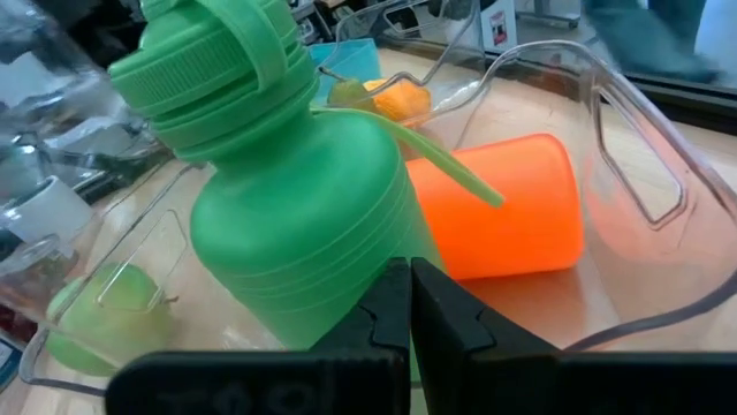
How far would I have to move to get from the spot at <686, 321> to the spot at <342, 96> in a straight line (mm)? They're about 263 millimeters apart.
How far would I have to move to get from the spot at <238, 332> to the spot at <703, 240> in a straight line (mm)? They're about 300 millimeters apart.
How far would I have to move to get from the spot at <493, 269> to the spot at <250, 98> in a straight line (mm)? They're about 158 millimeters apart.
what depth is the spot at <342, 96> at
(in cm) The camera is 31 centimeters from the spot at <342, 96>.
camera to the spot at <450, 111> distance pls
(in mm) 420 millimeters or so.
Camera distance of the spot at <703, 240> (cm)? About 20 centimeters.
